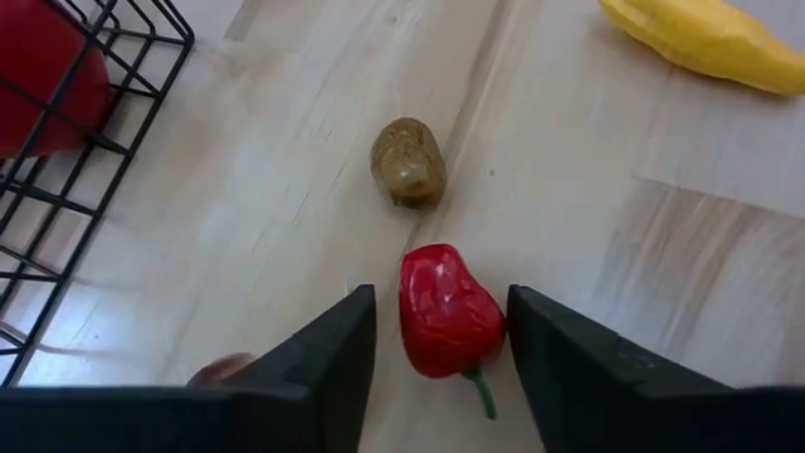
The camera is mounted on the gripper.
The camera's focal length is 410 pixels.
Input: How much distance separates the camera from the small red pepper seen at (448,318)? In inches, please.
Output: 3.9 inches
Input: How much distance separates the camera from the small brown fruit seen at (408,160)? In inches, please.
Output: 4.8 inches
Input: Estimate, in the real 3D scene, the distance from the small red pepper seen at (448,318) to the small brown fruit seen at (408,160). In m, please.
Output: 0.049 metres
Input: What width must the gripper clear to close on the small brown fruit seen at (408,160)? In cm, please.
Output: 2.2 centimetres
